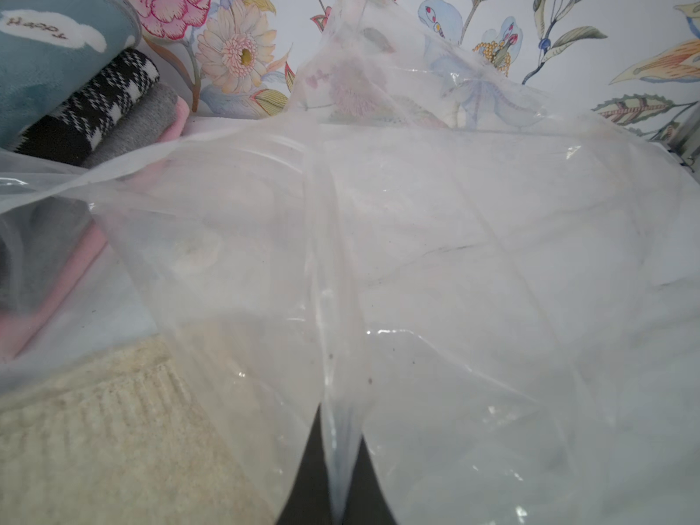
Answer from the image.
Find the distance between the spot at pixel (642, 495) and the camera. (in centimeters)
18.3 cm
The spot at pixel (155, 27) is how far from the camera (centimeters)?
41.5 cm
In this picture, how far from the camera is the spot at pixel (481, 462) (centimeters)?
19.0 cm
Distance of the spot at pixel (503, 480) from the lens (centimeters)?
18.5 cm
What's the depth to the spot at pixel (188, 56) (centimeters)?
43.9 cm
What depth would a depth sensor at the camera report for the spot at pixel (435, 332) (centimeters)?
24.0 cm
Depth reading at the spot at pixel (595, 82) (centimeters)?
40.9 cm
